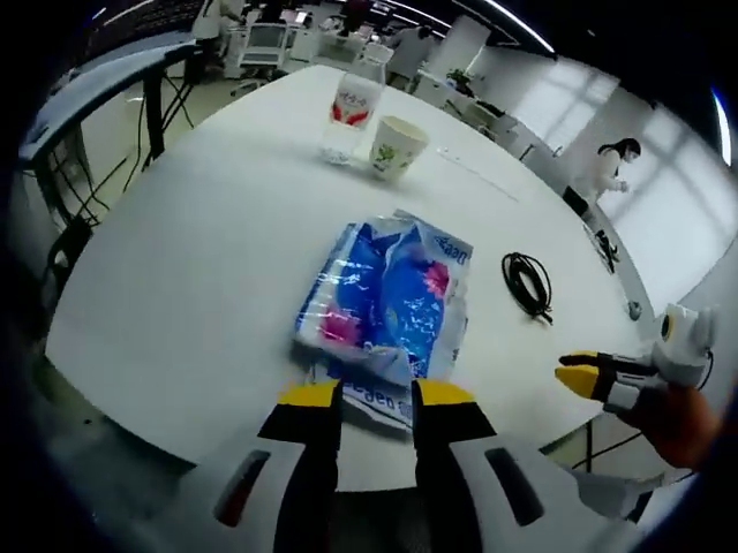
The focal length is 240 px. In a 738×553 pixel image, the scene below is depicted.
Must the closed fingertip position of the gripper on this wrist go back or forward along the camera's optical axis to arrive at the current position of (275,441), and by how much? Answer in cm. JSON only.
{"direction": "back", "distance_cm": 6.6}

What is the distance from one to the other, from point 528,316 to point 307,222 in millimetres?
329

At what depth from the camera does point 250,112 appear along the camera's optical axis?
32.1 centimetres

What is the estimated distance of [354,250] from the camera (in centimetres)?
21.0

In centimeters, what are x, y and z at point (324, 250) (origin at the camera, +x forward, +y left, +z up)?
(22.9, 5.0, 2.3)

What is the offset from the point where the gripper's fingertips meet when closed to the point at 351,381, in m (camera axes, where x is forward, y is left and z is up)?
(0.031, 0.015, -0.023)

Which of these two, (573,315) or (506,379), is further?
(573,315)

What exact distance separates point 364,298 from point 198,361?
0.136 m

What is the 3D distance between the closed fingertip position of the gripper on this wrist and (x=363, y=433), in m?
0.075

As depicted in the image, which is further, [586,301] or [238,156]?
[586,301]

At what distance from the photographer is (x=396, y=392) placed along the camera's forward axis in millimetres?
167

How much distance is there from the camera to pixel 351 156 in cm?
31.7

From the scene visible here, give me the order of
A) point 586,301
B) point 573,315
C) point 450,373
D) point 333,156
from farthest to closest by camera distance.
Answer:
1. point 586,301
2. point 573,315
3. point 333,156
4. point 450,373

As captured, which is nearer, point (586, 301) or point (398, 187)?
point (398, 187)

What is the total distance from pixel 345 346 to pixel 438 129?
71.5 centimetres

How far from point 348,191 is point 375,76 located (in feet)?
0.503

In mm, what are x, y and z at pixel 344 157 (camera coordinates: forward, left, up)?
(308, 46, 163)

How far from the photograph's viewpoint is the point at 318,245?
229mm

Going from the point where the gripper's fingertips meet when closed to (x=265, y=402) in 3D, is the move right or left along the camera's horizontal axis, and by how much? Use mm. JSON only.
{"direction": "left", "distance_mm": 75}

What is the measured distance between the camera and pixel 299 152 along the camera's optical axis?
29.8 cm

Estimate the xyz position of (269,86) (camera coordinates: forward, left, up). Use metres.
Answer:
(0.411, 0.259, 0.450)

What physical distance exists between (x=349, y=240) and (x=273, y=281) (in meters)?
0.076

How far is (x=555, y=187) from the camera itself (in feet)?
4.835

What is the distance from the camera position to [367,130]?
1.369ft

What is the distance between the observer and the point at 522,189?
69.1 cm

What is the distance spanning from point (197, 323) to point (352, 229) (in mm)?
159

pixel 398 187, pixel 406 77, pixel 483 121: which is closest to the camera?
pixel 398 187
